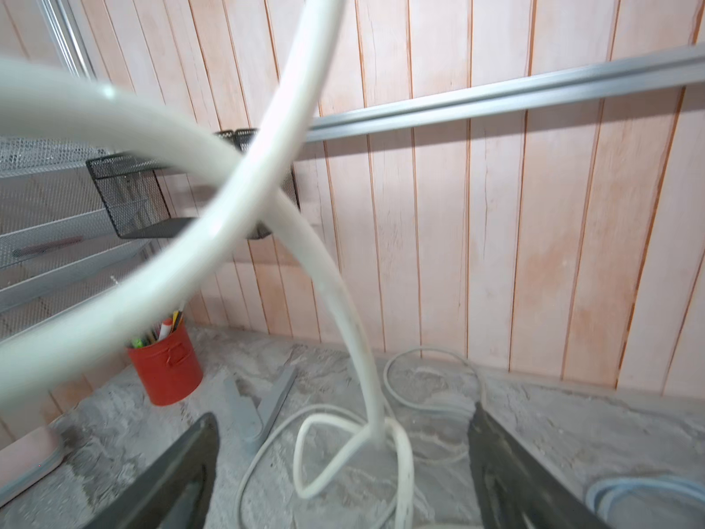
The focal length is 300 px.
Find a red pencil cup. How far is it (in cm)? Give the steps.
Pixel: (167, 366)
Opposite edges: (157, 341), (184, 397)
Size in the image = sqrt((184 - 157)^2 + (397 - 341)^2) = 62 px
Actual size ≈ 11.0 cm
Depth = focal length * actual size / size in the image = 300 * 11.0 / 62 = 53.2 cm
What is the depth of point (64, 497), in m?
0.392
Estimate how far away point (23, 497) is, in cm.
40.0
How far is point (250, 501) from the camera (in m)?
0.354
